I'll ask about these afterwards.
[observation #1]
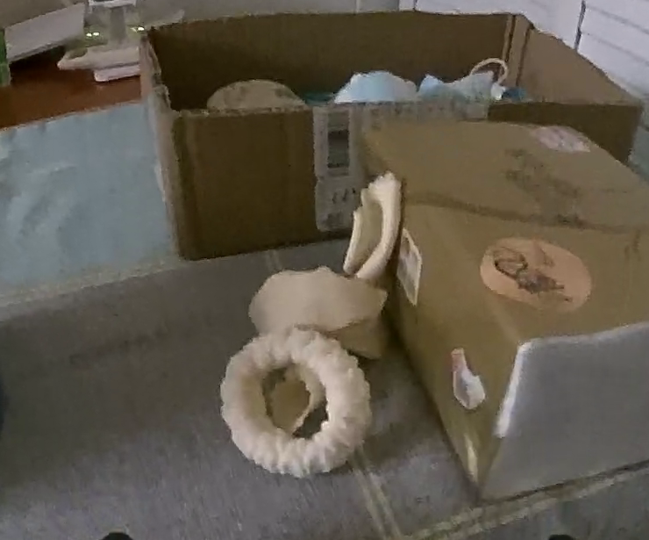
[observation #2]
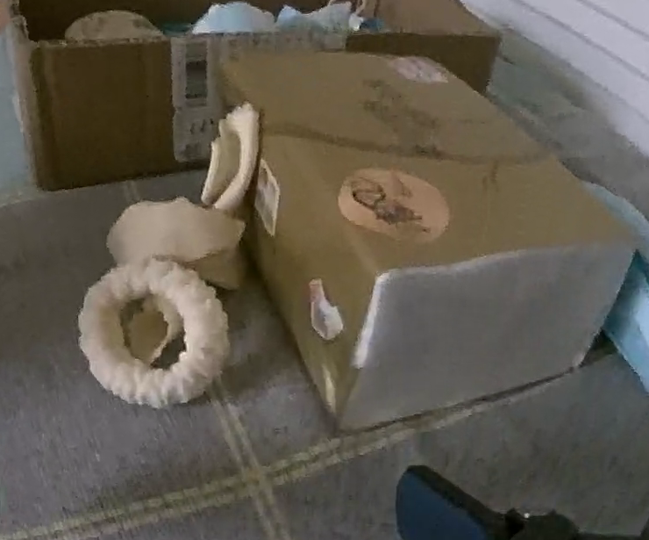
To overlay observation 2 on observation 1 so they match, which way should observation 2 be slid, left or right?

Right

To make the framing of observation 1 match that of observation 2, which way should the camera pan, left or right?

Right

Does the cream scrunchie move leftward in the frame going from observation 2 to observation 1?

No

